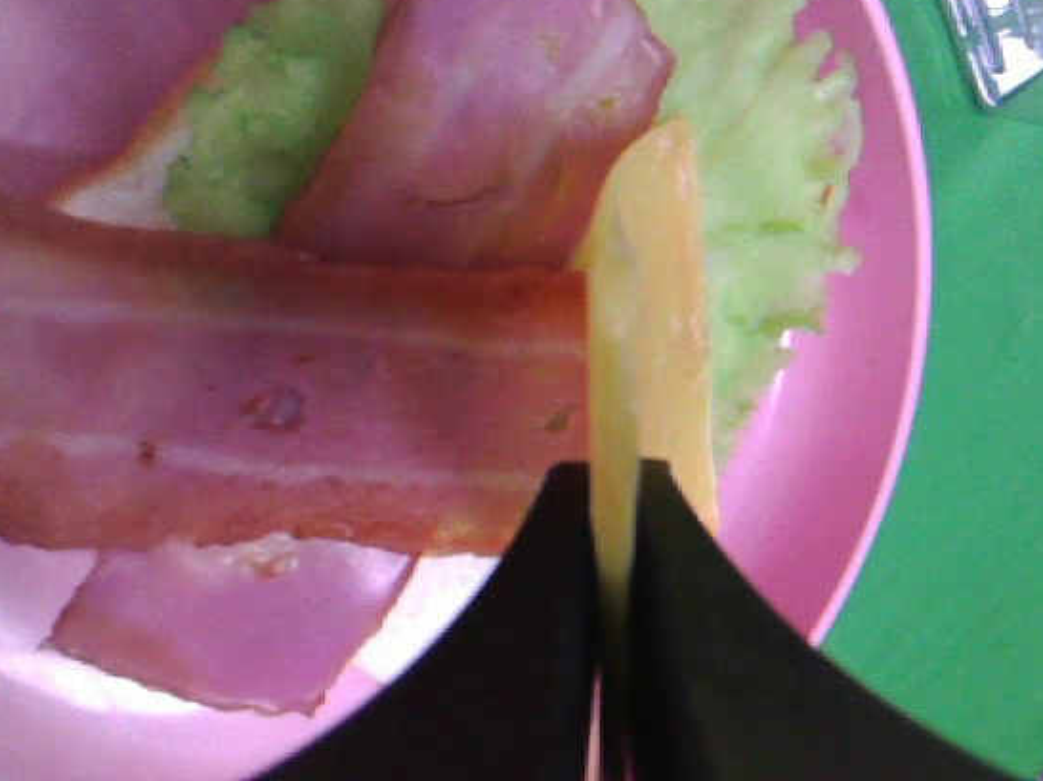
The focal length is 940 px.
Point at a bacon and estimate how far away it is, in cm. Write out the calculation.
Position in the image: (522, 69)
Endpoints: (376, 59), (602, 178)
Size in the image = √((602 - 376)² + (178 - 59)²) = 255 px
Real size ≈ 4.0 cm
Depth = focal length · real size / size in the image = 940 · 4.0 / 255 = 14.7 cm
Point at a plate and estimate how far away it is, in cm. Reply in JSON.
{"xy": [98, 27], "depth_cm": 13.6}
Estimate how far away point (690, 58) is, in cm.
15.7
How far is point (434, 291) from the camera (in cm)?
13.9
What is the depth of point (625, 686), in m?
0.097
